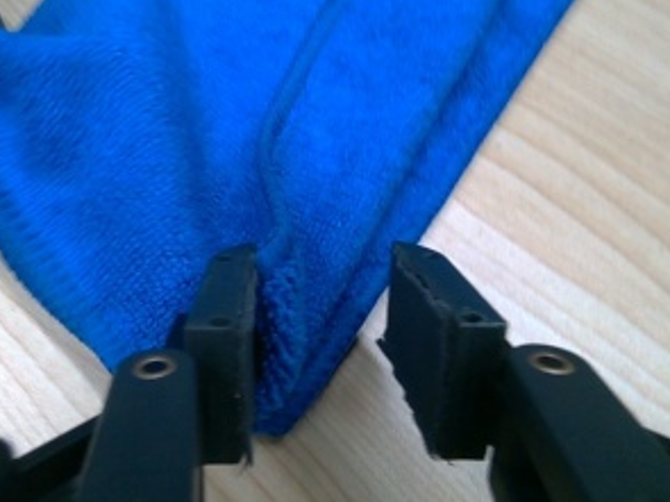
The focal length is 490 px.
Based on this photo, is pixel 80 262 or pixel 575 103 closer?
pixel 80 262

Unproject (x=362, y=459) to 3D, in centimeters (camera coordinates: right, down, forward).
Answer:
(0.6, 4.6, 10.9)

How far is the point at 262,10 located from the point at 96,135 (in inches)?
2.93

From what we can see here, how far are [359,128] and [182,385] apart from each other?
8.8 centimetres

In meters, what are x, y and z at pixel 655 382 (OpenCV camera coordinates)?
(0.078, 0.032, 0.129)

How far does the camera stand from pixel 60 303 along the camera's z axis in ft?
0.297

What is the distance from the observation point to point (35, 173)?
96 millimetres

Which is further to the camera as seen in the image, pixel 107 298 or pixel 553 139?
pixel 553 139

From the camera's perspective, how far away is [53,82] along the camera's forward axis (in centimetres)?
9.9

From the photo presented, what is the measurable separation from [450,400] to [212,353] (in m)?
0.035

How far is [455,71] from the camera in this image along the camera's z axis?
14.5 centimetres

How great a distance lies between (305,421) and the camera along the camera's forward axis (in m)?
0.108

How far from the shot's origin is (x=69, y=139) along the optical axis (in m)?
0.098

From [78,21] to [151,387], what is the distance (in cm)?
10.8

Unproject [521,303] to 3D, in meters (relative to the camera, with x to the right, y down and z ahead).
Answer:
(0.047, 0.013, 0.131)

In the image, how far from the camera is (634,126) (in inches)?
6.46

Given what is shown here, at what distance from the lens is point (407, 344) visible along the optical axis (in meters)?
0.087

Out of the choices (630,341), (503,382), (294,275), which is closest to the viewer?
(503,382)

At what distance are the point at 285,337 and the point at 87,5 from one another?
0.104 meters

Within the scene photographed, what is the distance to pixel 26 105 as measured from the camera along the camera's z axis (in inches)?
3.86

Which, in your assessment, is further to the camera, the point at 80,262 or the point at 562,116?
the point at 562,116

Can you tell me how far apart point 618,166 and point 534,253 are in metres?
0.044

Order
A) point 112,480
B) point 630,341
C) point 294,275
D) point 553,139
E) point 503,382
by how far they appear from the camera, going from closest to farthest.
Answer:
point 112,480 → point 503,382 → point 294,275 → point 630,341 → point 553,139
